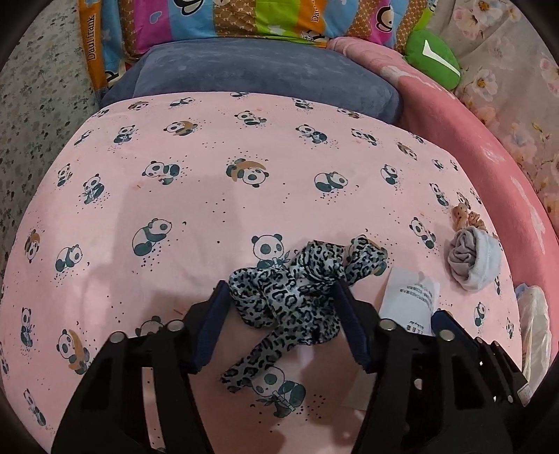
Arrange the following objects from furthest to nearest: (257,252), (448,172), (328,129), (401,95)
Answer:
(401,95), (448,172), (328,129), (257,252)

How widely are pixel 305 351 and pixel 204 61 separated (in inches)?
18.48

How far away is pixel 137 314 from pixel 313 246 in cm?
11.9

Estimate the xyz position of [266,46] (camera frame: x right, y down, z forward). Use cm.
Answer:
(-4.1, -54.4, 48.1)

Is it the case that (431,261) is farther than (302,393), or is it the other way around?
(431,261)

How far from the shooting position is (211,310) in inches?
3.46

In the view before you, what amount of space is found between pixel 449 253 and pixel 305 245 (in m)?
0.148

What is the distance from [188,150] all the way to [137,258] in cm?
10.9

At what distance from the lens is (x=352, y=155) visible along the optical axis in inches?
8.25

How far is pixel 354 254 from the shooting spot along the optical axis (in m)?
0.134

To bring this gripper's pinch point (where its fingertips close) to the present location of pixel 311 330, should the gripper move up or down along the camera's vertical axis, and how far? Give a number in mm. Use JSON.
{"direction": "down", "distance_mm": 24}

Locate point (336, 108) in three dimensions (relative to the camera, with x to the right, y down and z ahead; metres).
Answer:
(0.082, -0.173, 0.272)

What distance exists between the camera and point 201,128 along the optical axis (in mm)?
197

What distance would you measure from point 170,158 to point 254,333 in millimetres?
160

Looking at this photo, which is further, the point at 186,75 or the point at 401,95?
the point at 401,95

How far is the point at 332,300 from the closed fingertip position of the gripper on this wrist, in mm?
34

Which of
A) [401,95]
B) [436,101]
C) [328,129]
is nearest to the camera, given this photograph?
[328,129]

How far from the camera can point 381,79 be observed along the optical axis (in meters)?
0.505

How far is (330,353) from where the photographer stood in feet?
0.363

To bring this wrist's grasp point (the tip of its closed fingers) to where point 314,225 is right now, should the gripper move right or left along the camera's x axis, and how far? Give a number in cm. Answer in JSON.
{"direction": "right", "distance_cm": 2.6}

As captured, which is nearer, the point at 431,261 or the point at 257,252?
the point at 257,252

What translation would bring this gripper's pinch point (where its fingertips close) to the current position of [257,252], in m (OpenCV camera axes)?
(-0.014, -0.019, 0.007)

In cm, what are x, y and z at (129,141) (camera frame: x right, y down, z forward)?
(-16.2, -9.1, 17.5)

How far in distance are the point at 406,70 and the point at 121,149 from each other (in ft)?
2.818

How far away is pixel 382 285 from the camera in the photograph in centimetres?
14.0

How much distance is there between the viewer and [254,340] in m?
0.109

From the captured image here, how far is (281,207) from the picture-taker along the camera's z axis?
15.9cm
